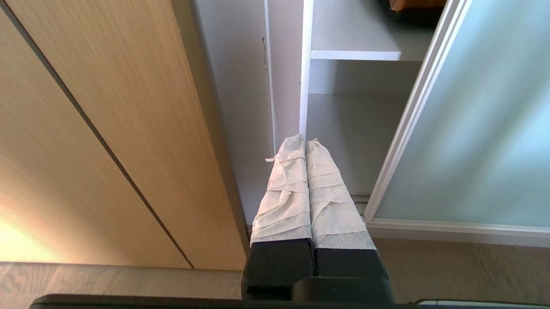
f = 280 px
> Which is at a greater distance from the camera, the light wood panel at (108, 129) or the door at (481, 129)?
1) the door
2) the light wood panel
1) the door
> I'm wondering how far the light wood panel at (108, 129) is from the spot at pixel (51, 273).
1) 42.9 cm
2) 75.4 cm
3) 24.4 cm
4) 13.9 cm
2) 75.4 cm
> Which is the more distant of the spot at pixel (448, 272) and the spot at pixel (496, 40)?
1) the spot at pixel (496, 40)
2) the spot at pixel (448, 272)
2) the spot at pixel (448, 272)
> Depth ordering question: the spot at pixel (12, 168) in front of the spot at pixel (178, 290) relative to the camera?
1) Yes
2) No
1) Yes
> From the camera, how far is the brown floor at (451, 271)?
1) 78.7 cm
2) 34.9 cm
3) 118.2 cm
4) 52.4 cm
1) 78.7 cm
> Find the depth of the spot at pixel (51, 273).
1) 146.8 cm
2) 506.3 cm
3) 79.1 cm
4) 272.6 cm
3) 79.1 cm
